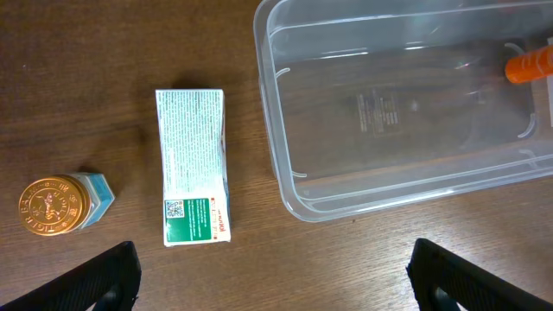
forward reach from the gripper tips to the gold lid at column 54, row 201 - 7.8 centimetres
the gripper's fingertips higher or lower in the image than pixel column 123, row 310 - Higher
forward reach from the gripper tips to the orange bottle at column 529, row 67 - 21.3 centimetres
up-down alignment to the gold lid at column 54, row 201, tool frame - Down 3.4 centimetres
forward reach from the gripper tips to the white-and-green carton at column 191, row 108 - 13.7 centimetres
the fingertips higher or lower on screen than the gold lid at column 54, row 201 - Lower
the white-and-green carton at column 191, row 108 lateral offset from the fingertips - Left 6.5 centimetres
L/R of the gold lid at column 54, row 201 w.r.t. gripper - Left
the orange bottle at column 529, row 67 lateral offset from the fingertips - Right 24.7 centimetres
